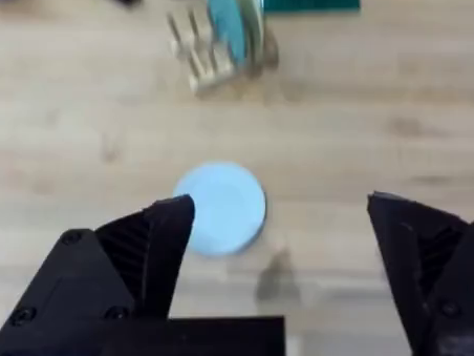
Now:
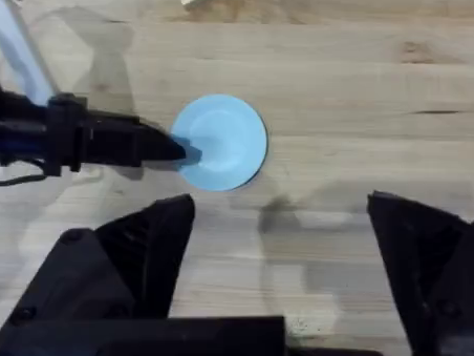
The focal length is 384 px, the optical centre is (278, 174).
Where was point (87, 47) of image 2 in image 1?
[101, 120]
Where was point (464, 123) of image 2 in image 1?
[456, 191]
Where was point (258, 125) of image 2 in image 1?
[257, 191]
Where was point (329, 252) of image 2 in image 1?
[330, 322]
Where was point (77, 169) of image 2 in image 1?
moved
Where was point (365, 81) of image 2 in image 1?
[360, 151]
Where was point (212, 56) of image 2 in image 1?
[216, 128]
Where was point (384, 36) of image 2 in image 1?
[375, 112]
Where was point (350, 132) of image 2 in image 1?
[347, 199]
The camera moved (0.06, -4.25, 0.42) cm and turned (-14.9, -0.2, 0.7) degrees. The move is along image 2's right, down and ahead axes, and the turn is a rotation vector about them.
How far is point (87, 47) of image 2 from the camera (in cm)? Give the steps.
Same point in image 1: (101, 120)
Lens distortion: small
Without the rotation = (101, 120) rotated by (14.9, 0.2, -0.7) degrees = (88, 14)
Parallax in y = 14 - 47 = -33 px
Pixels from centre = 14 - 174 = -160 px
Depth = (focal length · move down - pixels from centre · move ahead) / parallax = (384 · (-4.25) - (-160) · 0.42) / (-33) = (-1632 - (-67.2)) / (-33) = -1564.8 / (-33) = 47.4 cm
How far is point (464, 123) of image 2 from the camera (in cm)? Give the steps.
Same point in image 1: (456, 191)
Lens distortion: small
Without the rotation = (456, 191) rotated by (14.9, 0.2, -0.7) degrees = (461, 87)
Parallax in y = 87 - 123 = -36 px
Pixels from centre = 87 - 174 = -87 px
Depth = (focal length · move down - pixels from centre · move ahead) / parallax = (384 · (-4.25) - (-87) · 0.42) / (-36) = (-1632 - (-36.54)) / (-36) = -1595.46 / (-36) = 44.3 cm
